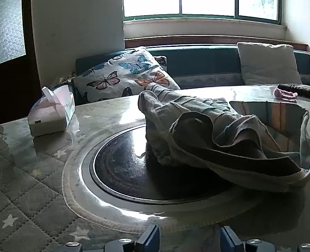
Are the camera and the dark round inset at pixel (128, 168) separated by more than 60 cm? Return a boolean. false
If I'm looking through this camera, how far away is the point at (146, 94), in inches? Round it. around 15 in
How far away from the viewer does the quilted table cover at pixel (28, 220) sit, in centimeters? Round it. around 25 cm
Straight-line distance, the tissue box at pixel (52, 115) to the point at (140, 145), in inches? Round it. around 9 in
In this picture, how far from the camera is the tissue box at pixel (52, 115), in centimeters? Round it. around 48 cm
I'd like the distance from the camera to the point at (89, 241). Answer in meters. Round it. around 0.21 m
